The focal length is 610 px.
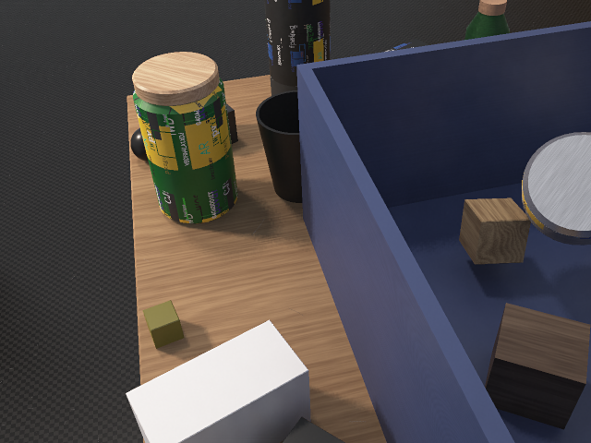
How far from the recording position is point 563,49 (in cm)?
54.7

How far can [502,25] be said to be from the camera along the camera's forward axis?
2.336 feet

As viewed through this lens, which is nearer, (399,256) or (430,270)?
(399,256)

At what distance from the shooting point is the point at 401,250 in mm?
340

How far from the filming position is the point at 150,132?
0.551 meters

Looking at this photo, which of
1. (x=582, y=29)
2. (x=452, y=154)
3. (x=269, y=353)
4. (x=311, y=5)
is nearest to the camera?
(x=269, y=353)

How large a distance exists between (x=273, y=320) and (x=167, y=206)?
6.69 inches

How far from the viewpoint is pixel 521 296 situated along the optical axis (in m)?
0.529

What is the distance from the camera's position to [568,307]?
518mm

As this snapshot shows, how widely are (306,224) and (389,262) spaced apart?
26.4 cm

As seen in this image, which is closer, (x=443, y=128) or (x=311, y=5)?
(x=443, y=128)

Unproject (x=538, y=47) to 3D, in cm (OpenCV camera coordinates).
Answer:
(21.4, -15.3, 53.9)

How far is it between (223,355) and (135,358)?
1.229 meters

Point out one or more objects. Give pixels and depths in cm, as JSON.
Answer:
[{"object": "block", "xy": [538, 365], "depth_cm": 40.9}, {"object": "cube", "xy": [163, 324], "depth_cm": 49.4}, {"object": "jar", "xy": [186, 136], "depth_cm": 54.5}]

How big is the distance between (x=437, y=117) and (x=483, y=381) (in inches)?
9.38

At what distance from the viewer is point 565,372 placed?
0.405m

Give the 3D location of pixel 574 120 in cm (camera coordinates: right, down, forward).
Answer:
(27.6, -10.0, 60.5)

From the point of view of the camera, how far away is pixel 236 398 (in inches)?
15.42
